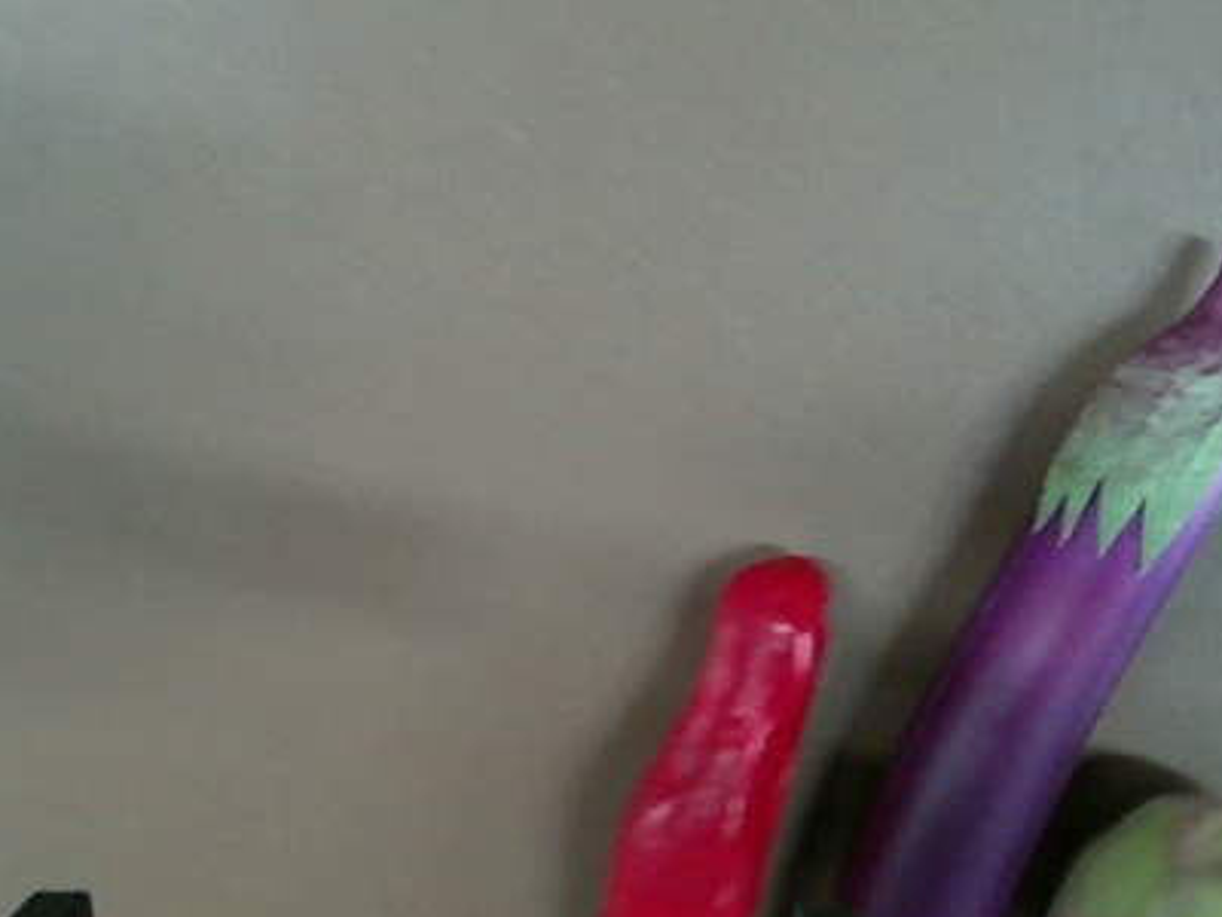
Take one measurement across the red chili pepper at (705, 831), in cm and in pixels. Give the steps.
Actual size ≈ 3.6 cm
Edge pixels: (628, 815), (771, 845)
Size in pixels = √((771 − 628)² + (845 − 815)²) = 146 px
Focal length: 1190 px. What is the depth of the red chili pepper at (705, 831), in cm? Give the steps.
Distance = focal length × actual size / size in pixels = 1190 × 3.6 / 146 = 29.3 cm
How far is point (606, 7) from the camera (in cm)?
27.7
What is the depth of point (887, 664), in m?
0.312
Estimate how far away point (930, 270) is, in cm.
28.6
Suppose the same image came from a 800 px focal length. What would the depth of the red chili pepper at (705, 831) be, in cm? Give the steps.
Distance = focal length × actual size / size in pixels = 800 × 3.6 / 146 = 19.7 cm
